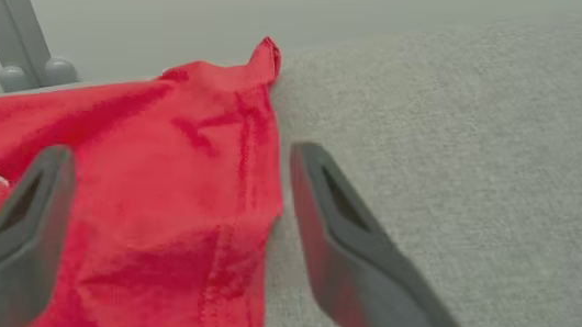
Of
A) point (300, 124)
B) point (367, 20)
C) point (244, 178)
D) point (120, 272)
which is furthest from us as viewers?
point (367, 20)

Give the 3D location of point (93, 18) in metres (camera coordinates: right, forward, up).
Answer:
(-0.239, 0.628, 0.179)

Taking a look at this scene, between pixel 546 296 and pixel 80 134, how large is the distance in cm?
22.5

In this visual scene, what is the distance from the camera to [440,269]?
0.766 feet

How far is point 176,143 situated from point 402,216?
0.117 m

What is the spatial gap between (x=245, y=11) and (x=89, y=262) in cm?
50.5

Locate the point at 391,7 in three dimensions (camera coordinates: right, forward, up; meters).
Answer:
(0.116, 0.668, 0.185)

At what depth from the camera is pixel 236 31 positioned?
66.4cm

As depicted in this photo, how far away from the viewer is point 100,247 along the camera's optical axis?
0.649 ft

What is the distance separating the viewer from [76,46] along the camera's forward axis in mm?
651

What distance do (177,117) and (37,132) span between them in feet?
0.258

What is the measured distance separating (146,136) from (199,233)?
4.56 inches

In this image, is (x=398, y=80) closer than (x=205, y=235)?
No

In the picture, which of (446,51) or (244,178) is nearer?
(244,178)

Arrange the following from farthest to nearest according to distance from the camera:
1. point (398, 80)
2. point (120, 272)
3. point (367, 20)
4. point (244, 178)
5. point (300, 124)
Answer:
point (367, 20), point (398, 80), point (300, 124), point (244, 178), point (120, 272)

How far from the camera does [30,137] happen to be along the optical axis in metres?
0.267

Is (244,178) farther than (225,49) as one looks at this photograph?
No

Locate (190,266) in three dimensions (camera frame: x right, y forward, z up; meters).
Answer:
(-0.037, 0.201, -0.038)

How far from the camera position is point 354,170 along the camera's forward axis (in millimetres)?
276

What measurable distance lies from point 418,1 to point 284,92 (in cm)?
39.2

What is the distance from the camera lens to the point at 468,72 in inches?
13.59

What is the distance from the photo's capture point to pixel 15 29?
2.045ft

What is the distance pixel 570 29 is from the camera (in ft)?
1.266
